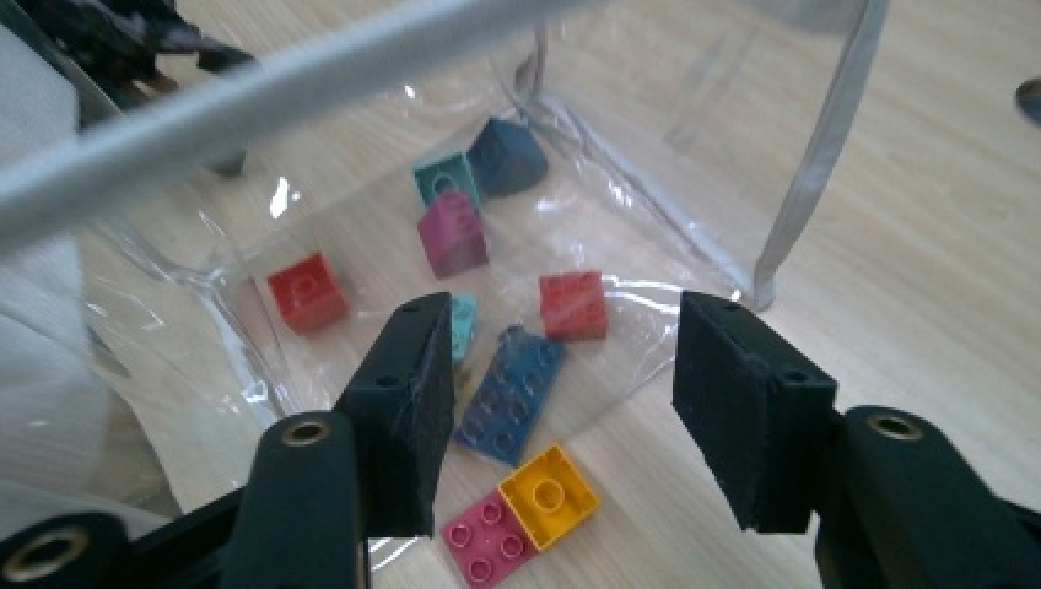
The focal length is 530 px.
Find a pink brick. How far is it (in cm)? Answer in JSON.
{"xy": [487, 538], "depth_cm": 22.7}
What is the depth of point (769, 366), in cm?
7.5
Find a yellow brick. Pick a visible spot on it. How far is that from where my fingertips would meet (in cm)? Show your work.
Where the fingertips would meet: pixel (561, 335), depth ≈ 11.2 cm
Yellow brick: pixel (548, 492), depth ≈ 22.7 cm
Forward = object depth - fingertip depth = 22.7 - 11.2 = 11.5 cm
Right of the fingertips ≈ 0.4 cm
Down from the fingertips ≈ 7.5 cm
Straight-line distance = sqrt(forward^2 + right^2 + down^2) = sqrt(11.5^2 + 0.4^2 + 7.5^2) = 13.7 cm
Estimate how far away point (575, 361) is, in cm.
26.9
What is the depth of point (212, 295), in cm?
30.7
